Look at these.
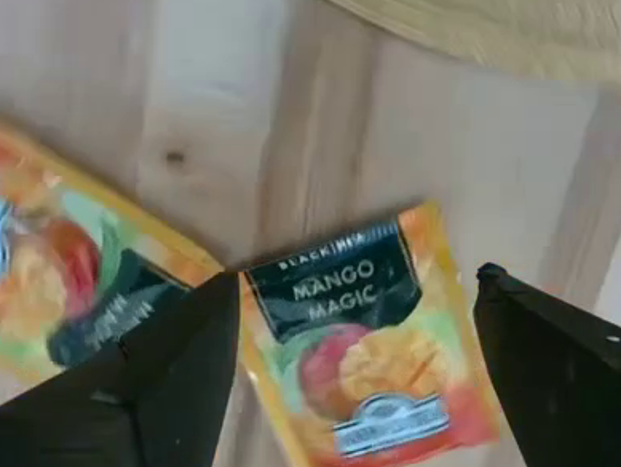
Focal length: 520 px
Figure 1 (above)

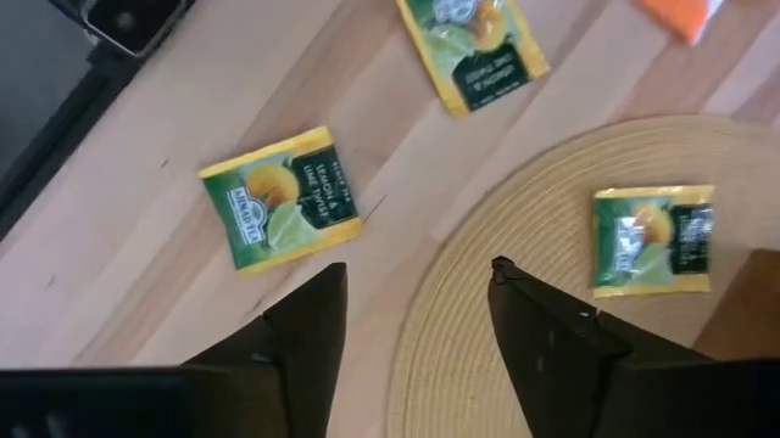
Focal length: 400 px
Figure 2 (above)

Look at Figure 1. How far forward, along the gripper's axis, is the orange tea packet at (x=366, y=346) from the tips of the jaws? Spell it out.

Three centimetres.

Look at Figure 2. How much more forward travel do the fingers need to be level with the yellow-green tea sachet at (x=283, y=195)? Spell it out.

Twelve centimetres.

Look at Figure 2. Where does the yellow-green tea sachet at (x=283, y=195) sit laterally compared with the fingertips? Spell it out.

Seven centimetres left.

